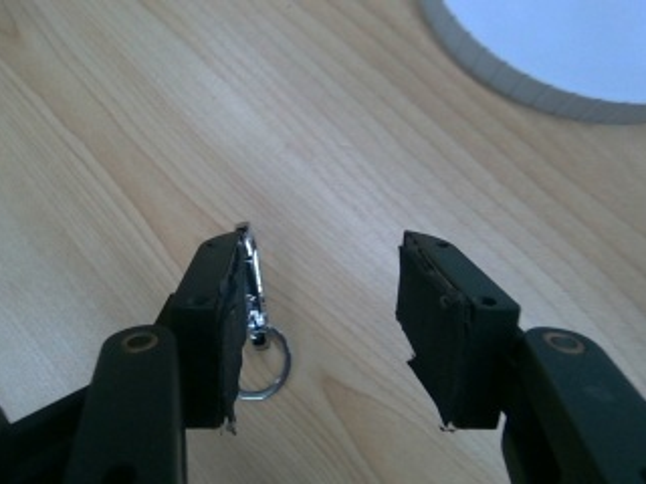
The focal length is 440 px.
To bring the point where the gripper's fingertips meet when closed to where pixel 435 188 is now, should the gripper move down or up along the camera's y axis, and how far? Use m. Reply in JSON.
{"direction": "up", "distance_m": 0.029}

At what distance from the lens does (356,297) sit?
17.6 cm

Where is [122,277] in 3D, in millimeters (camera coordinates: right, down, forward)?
(-82, 14, 172)

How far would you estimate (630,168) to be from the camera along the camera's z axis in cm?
19.6

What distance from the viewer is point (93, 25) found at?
0.654 ft

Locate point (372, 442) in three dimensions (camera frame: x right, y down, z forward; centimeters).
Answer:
(1.8, 7.4, 16.4)

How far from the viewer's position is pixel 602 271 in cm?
18.5

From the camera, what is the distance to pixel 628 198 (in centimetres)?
19.3

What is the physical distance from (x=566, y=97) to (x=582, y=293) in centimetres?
8.1

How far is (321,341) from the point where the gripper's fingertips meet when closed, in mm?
67

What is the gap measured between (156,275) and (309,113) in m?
0.096

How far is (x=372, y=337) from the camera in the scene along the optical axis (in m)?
0.173

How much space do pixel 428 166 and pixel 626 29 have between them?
10.3cm

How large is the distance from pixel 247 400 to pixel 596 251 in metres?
0.152

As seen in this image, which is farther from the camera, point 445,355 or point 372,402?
point 372,402

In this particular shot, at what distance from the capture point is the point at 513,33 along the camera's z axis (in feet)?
0.634

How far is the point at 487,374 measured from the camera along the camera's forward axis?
7.7 cm

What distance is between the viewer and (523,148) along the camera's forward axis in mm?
196

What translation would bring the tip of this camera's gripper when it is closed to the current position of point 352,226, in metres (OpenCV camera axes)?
(0.012, -0.013, 0.070)

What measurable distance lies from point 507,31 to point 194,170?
0.146 m

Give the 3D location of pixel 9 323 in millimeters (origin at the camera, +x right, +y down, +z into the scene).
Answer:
(-126, 33, 165)

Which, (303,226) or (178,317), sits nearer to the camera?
(178,317)

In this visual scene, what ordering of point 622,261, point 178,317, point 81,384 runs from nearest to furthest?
point 178,317 → point 81,384 → point 622,261

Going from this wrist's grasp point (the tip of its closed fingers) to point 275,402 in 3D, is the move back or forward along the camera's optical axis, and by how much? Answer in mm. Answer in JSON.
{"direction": "forward", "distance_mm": 52}

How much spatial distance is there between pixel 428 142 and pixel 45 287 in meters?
0.172

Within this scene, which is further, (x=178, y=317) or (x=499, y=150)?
(x=499, y=150)

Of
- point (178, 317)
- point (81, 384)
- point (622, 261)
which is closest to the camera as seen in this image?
point (178, 317)
